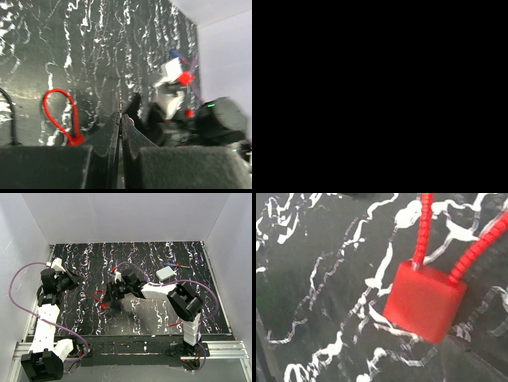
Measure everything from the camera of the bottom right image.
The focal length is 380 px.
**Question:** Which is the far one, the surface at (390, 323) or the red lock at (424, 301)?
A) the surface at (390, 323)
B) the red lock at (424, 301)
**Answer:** A) the surface at (390, 323)

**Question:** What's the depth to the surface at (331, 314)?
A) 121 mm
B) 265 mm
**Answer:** B) 265 mm

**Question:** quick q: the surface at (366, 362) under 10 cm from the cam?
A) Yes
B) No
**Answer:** B) No

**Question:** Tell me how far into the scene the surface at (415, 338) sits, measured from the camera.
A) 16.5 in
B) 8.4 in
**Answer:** B) 8.4 in

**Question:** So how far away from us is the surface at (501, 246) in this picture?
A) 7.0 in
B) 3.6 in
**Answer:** A) 7.0 in

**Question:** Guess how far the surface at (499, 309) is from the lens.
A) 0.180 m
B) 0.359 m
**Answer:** A) 0.180 m

